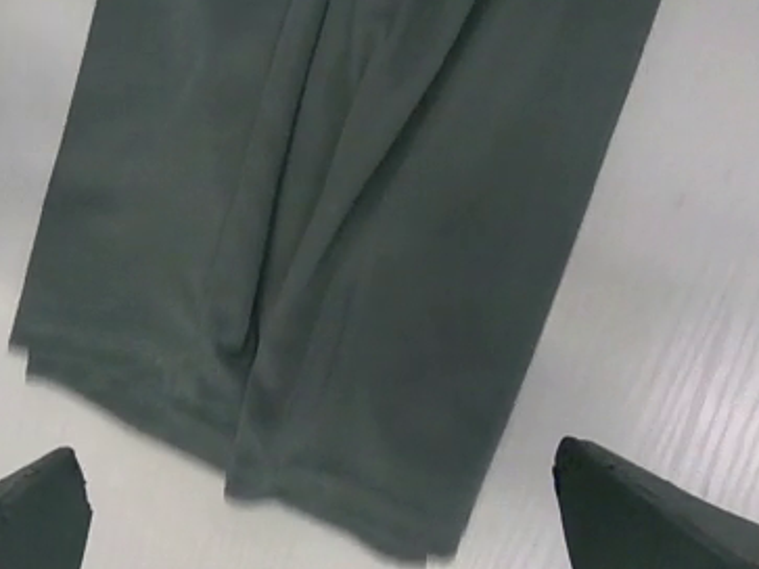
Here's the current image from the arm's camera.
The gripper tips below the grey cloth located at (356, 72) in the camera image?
Yes.

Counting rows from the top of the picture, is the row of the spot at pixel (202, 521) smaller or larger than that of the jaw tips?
Larger.

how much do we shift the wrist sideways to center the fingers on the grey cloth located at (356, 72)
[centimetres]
right 1.4

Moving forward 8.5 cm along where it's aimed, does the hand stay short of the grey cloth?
Yes.

